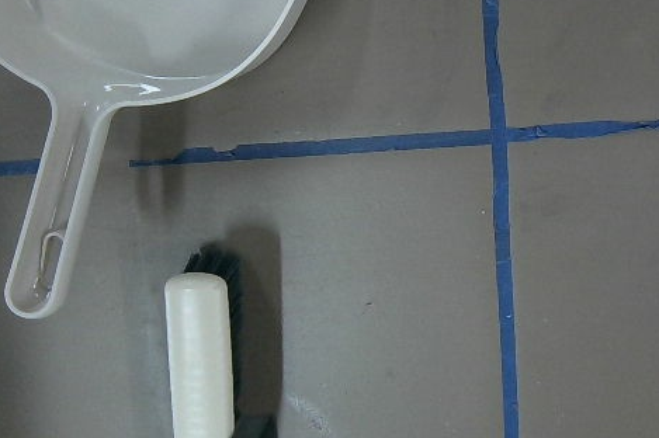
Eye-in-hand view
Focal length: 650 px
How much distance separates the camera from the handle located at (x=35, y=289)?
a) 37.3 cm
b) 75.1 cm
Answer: a
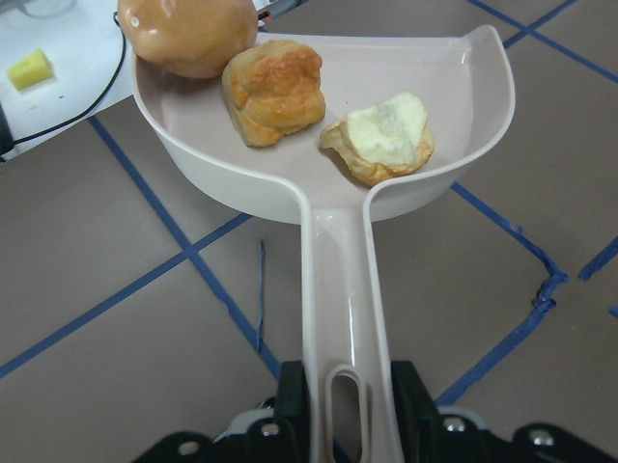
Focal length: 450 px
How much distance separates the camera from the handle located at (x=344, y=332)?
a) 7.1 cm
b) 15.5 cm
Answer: b
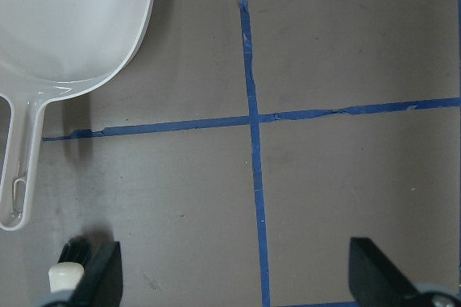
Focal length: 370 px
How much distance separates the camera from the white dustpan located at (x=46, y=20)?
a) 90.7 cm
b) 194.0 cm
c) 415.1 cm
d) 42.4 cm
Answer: d
